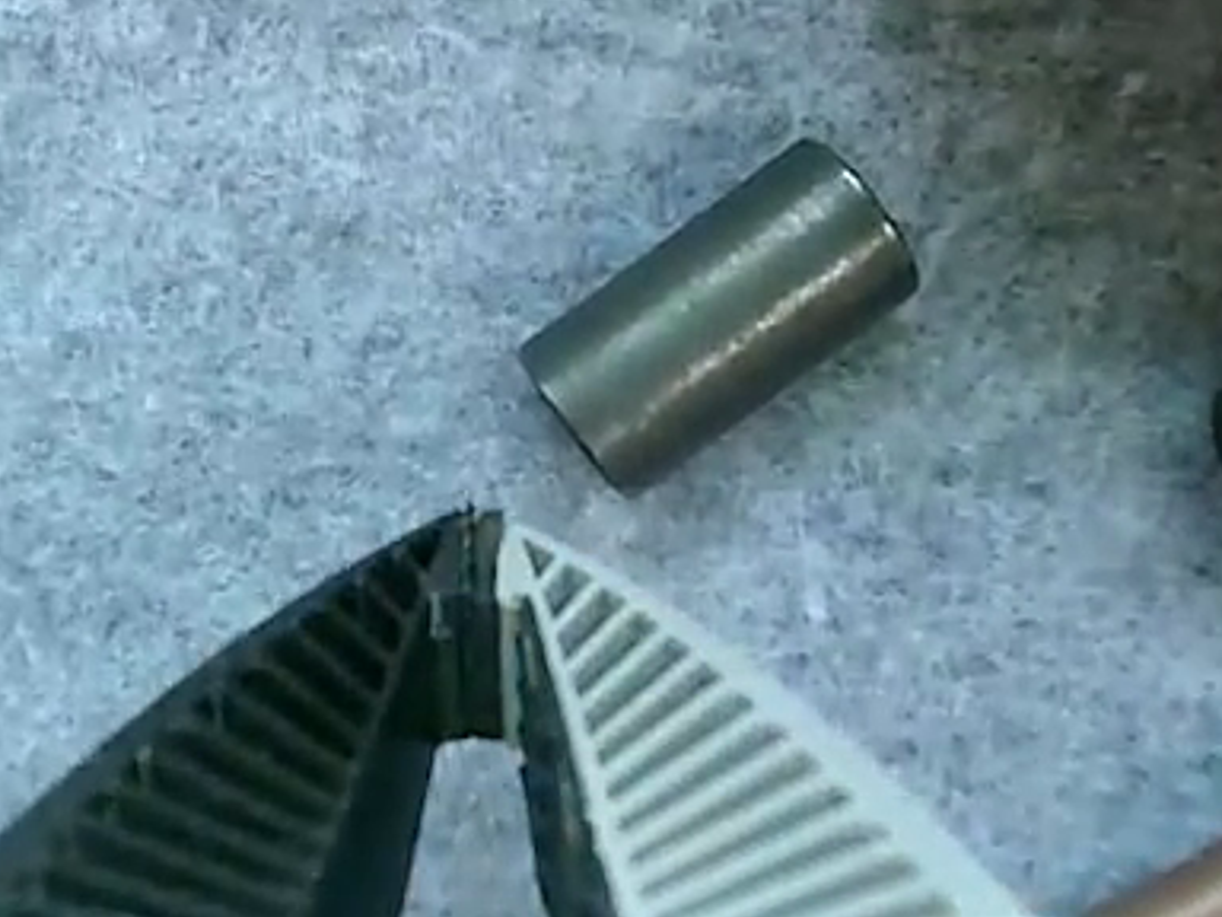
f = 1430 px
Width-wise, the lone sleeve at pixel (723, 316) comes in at 1.7 cm.
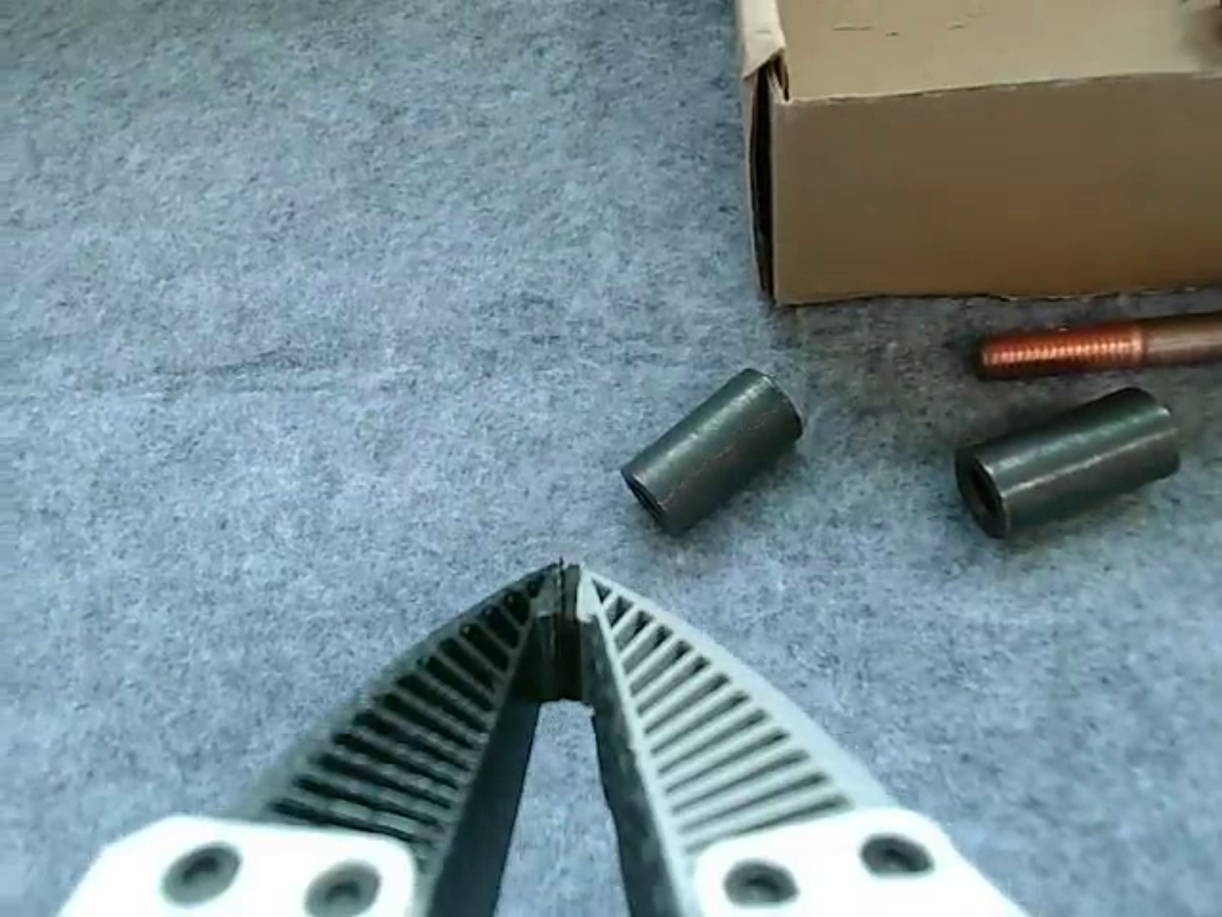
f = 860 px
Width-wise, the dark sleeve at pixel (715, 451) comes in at 1.7 cm.
